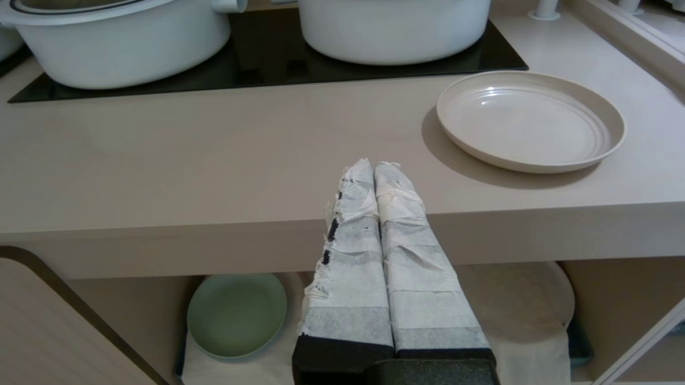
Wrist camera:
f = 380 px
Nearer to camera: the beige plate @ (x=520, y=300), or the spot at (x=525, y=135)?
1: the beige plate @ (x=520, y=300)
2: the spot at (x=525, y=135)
2
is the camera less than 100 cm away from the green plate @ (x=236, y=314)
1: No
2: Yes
2
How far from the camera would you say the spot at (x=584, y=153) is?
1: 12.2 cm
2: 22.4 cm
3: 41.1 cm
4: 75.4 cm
3
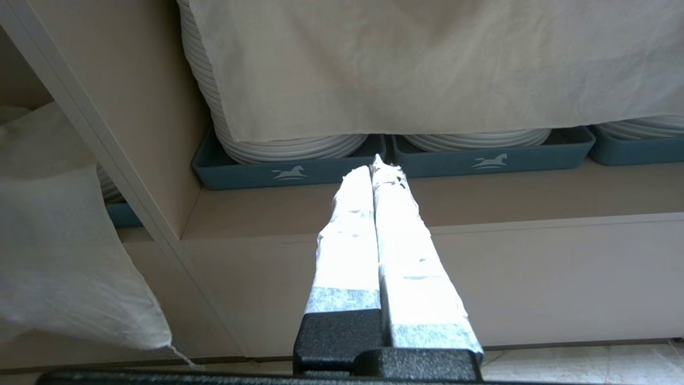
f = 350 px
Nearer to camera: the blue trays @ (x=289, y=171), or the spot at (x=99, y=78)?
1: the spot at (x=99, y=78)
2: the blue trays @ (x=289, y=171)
1
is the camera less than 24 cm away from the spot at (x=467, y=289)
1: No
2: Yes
1
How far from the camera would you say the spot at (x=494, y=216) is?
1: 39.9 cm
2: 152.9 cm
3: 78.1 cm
1
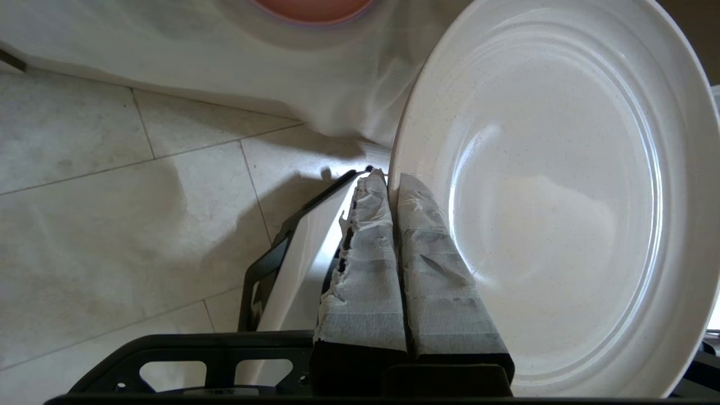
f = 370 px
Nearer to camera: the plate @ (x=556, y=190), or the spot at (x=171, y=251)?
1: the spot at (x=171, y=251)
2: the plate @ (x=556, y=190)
2
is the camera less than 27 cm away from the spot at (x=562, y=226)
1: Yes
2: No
1
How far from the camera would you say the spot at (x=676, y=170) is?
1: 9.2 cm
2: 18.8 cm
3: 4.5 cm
2
